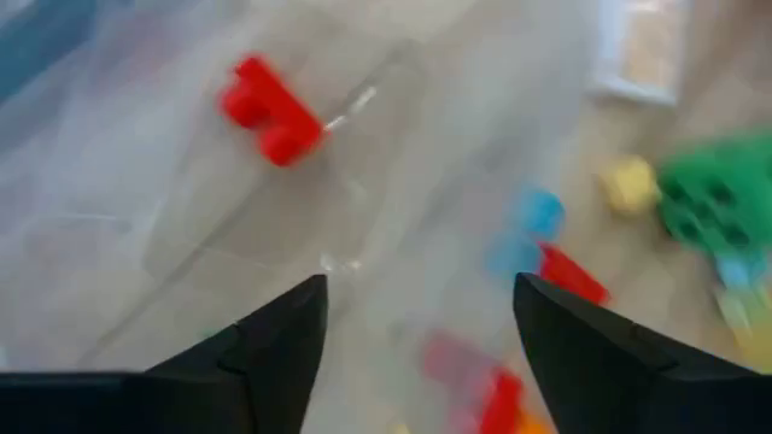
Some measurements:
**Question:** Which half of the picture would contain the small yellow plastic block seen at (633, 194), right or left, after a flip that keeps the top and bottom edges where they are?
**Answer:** Left

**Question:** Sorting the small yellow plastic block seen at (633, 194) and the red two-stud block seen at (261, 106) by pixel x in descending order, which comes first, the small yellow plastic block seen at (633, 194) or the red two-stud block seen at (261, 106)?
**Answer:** The small yellow plastic block

